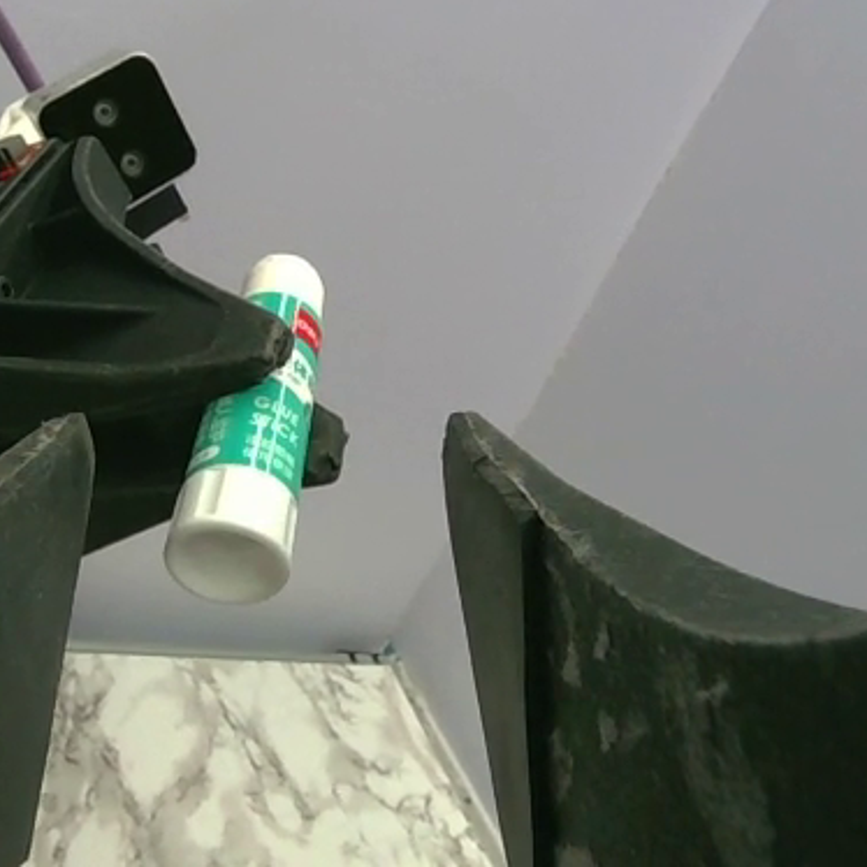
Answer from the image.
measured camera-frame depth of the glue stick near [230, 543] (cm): 13.5
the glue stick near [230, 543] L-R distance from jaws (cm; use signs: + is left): +0.5
